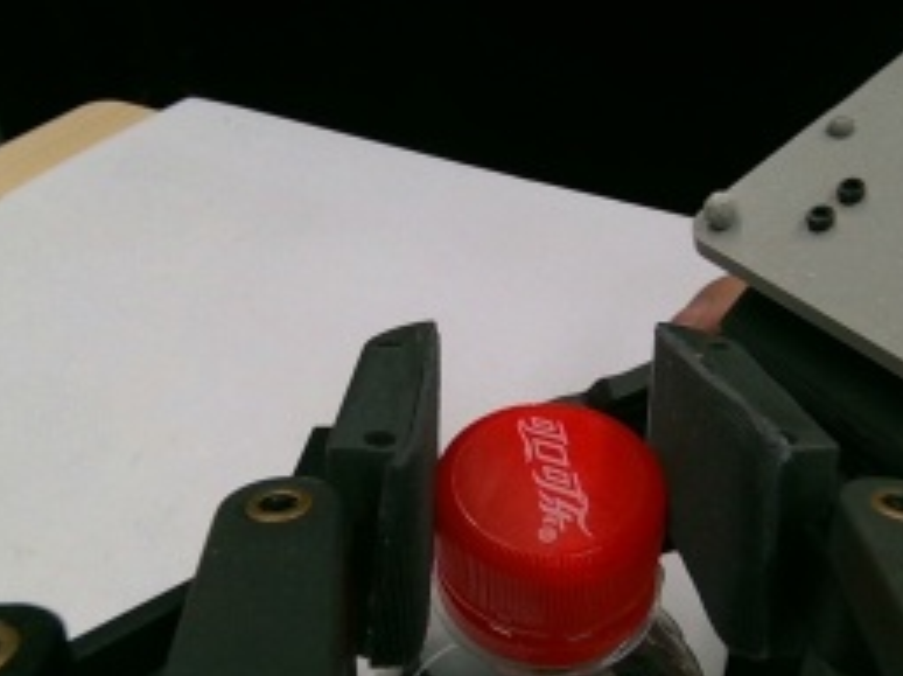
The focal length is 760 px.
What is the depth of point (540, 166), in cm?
97.5
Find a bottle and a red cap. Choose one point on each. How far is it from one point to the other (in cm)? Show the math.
Bottle: pixel (547, 639), depth ≈ 9.6 cm
Red cap: pixel (547, 471), depth ≈ 10.4 cm
Difference across the image ≈ 2.0 cm
Depth difference = 10.4 − 9.6 = 0.8 cm
Straight-line distance = √(difference across the image² + depth difference²) = √(2.0² + 0.8²) = 2.2 cm
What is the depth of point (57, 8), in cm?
117.4
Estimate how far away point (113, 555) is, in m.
0.312
